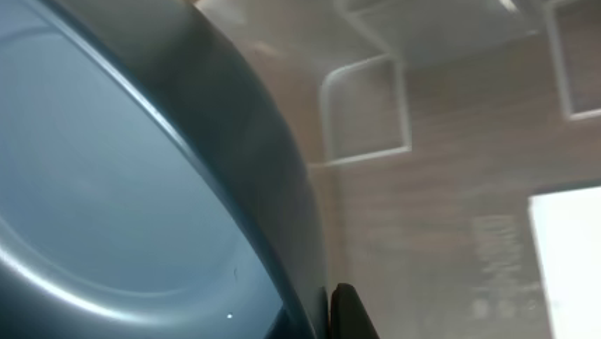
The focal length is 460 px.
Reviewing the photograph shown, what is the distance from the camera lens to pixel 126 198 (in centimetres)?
13.8

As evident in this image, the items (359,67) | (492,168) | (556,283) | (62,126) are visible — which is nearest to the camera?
(62,126)

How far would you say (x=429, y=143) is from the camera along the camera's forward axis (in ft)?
1.02

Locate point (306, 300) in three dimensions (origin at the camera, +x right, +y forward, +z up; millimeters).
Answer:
(1, 72, -21)

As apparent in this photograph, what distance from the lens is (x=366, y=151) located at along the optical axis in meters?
0.34

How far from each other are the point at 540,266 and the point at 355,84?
0.18 m

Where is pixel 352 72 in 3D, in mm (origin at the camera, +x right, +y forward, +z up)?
(39, 335, 73)

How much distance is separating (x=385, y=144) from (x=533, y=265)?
12.5cm

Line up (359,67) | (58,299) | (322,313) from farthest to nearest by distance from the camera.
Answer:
(359,67)
(58,299)
(322,313)

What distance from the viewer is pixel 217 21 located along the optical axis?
261 millimetres

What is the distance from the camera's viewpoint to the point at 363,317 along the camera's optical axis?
77 millimetres

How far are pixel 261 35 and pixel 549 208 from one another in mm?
202

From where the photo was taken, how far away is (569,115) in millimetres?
259

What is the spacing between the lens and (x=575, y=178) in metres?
0.26

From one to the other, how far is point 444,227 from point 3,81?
25.8 centimetres

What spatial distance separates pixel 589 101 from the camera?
0.833 feet

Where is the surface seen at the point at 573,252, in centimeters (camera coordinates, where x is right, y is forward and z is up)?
(15.6, 25.4, -4.8)

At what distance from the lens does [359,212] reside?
343mm

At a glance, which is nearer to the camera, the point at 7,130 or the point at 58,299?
the point at 7,130

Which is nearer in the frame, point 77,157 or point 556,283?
point 77,157

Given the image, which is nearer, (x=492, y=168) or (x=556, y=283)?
(x=556, y=283)

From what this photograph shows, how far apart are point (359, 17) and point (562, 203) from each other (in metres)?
0.16

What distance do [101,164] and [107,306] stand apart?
0.05 m
